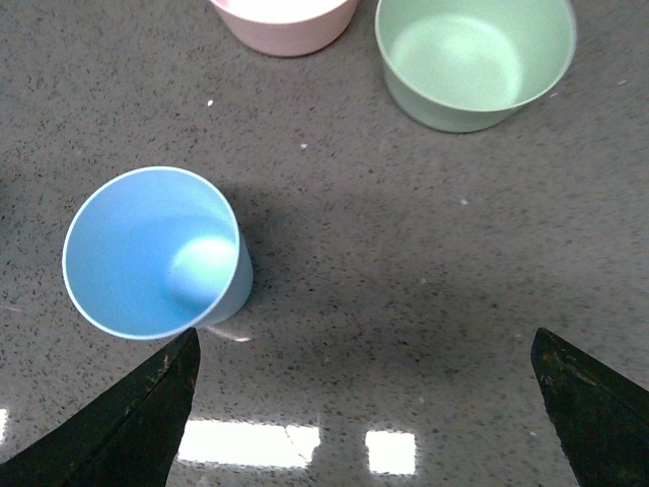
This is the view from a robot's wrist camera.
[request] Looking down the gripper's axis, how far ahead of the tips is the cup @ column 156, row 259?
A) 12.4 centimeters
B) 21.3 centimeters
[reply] A
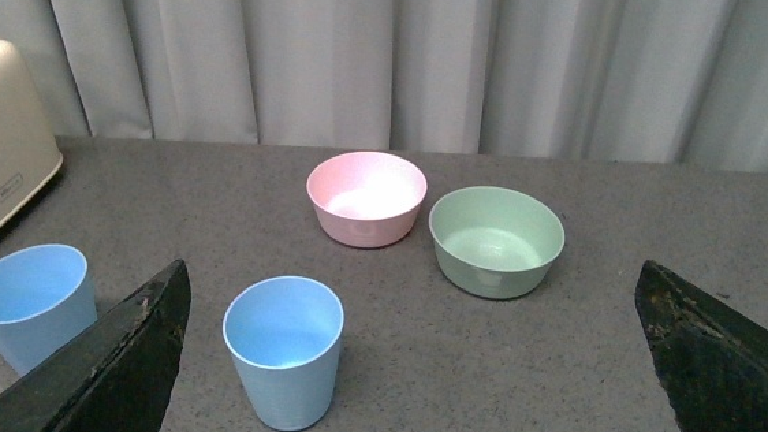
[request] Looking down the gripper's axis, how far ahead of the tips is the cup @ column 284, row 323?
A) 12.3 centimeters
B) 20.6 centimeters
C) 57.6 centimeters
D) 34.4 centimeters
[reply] B
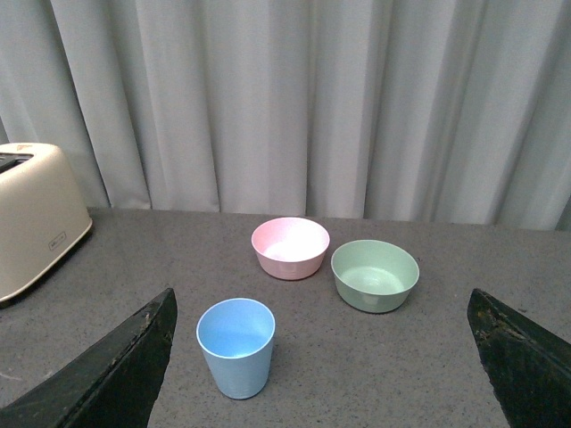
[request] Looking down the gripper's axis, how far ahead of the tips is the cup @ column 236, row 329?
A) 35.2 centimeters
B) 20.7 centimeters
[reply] B
